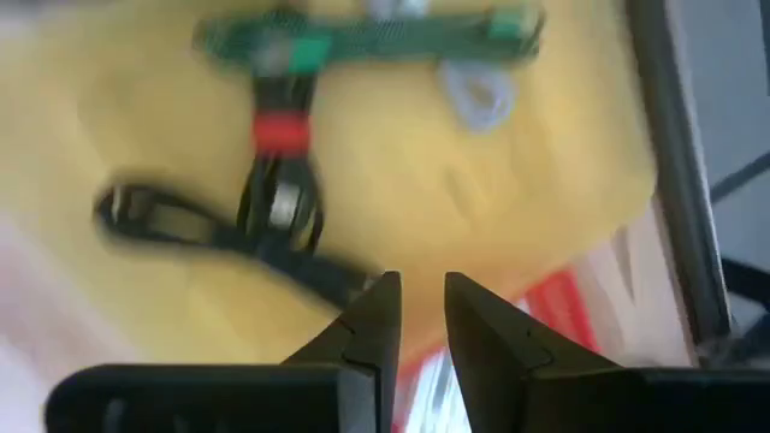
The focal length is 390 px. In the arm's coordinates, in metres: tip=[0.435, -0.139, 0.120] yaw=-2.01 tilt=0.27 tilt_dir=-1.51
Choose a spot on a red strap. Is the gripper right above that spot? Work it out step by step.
Red strap: pixel (282, 128)
Where the gripper would land: (352, 200)
Error right in the image ≈ -0.038 m
Error up in the image ≈ 0.042 m
Image right, in the arm's axes = (cos(yaw), sin(yaw)) = (cos(-2.01), sin(-2.01)) = (-0.425, -0.905)
Image up, in the arm's axes = (-sin(yaw), cos(yaw)) = (0.905, -0.425)
Move = error right × image right + error up × image up = -0.038 × (-0.425, -0.905) + 0.042 × (0.905, -0.425) = (0.054, 0.017) m
New position = tip + move = (0.435, -0.139) + (0.054, 0.017) = (0.489, -0.122) m
Distance to move = √(0.054² + 0.017²) = 0.057 m
Lined up (within 0.02 m)? 0.057 ≥ 0.02, so no
